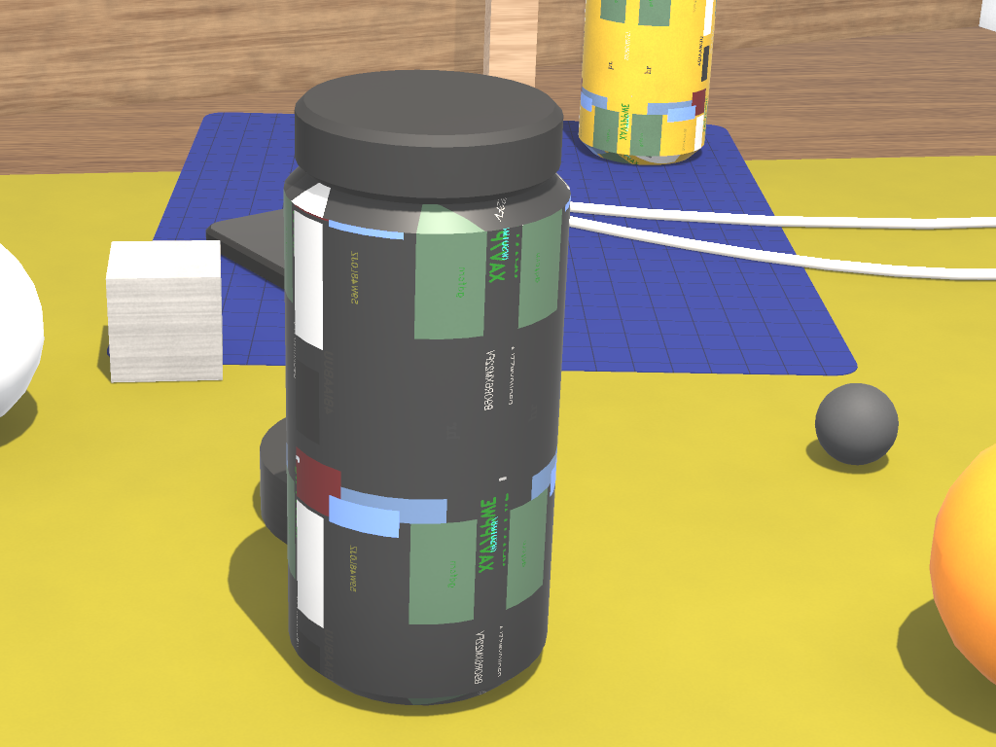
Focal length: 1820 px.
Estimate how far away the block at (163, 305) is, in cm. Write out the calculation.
Real span ≈ 4.9 cm
Opposite edges: (162, 241), (166, 380)
Span in the image = sqrt((166 - 162)^2 + (380 - 241)^2) = 139 px
Distance from the camera = focal length * real span / span in the image = 1820 * 4.9 / 139 = 64.2 cm
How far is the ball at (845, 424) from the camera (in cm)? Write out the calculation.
Real span ≈ 2.5 cm
Opposite edges: (815, 424), (898, 424)
Span in the image = 898 - 815 = 83 px
Distance from the camera = focal length * real span / span in the image = 1820 * 2.5 / 83 = 54.8 cm
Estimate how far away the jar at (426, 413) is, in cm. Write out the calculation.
Real span ≈ 14.8 cm
Opposite edges: (426, 70), (426, 704)
Span in the image = 704 - 70 = 634 px
Distance from the camera = focal length * real span / span in the image = 1820 * 14.8 / 634 = 42.5 cm
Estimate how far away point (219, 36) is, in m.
4.36
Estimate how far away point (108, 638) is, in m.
0.46
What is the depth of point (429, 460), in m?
0.40
